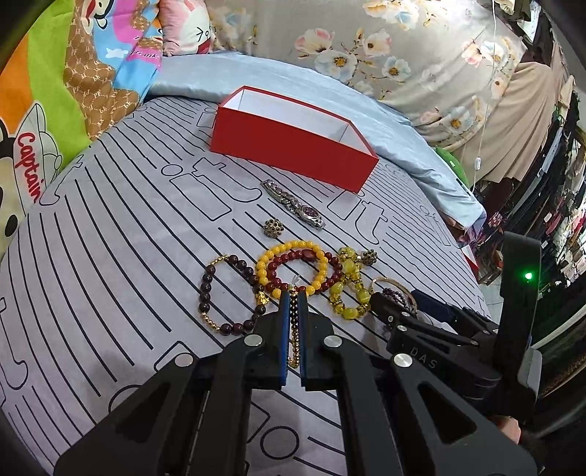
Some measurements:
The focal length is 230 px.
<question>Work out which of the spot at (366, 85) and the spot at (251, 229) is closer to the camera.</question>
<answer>It looks like the spot at (251, 229) is nearer.</answer>
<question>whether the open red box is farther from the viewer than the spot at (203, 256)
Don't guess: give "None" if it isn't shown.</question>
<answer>yes</answer>
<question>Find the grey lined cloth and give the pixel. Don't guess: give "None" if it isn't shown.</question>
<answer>(110, 256)</answer>
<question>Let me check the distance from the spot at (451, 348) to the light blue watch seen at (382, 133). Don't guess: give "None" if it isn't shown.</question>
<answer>None</answer>
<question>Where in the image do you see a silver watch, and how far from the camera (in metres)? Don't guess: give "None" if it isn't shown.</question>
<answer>(297, 205), 0.252 m</answer>
